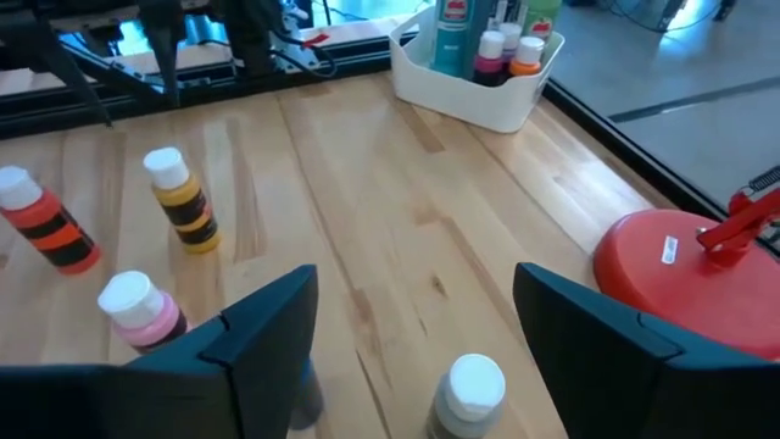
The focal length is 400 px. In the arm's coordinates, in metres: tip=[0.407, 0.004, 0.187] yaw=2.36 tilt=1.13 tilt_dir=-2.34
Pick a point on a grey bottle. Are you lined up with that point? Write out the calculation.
Grey bottle: at (463, 396)
Going straight down, the gripper lands: below the image
Offset right in the image ~ 0.020 m
Offset up in the image ~ 0.004 m
Image right, in the arm's axes = (cos(yaw), sin(yaw)) = (cos(2.36), sin(2.36)) = (-0.710, 0.704)
Image up, in the arm's axes = (-sin(yaw), cos(yaw)) = (-0.704, -0.710)
Move = offset right * image right + offset up * image up = 0.020 * (-0.710, 0.704) + 0.004 * (-0.704, -0.710) = (-0.017, 0.011) m
Target = tip + move = (0.407, 0.004) + (-0.017, 0.011) = (0.390, 0.015) m
Length of the move = sqrt((-0.017)**2 + 0.011**2) = 0.02025 m
Lined up (within 0.02 m)? 0.02025 >= 0.02, so no
